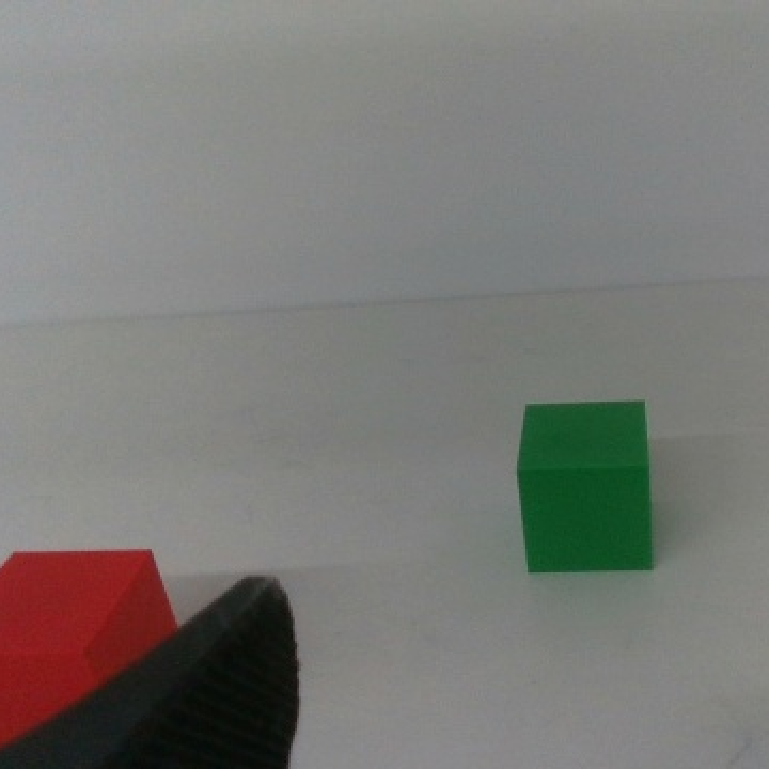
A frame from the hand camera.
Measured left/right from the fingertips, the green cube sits 12 mm right.
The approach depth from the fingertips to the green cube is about 245 mm.
